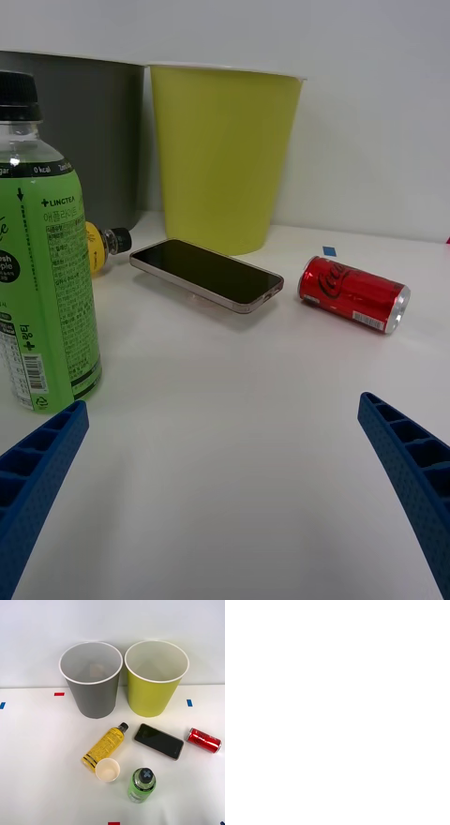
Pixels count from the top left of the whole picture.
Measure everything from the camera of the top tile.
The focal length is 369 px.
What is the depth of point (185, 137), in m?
0.443
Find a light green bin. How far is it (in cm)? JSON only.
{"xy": [220, 154], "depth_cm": 44.8}
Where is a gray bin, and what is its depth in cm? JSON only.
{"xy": [79, 142], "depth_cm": 46.1}
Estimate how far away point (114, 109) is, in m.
0.463
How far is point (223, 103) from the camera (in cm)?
41.1
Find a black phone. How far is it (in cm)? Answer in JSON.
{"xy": [207, 273], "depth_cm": 39.0}
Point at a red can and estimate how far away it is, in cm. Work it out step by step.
Location: (354, 292)
Opposite edges: (343, 317), (361, 270)
Span in the image = sqrt((361 - 343)^2 + (317 - 270)^2) = 50 px
Actual span: about 5.3 cm
Depth = focal length * actual span / span in the image = 369 * 5.3 / 50 = 39.1 cm
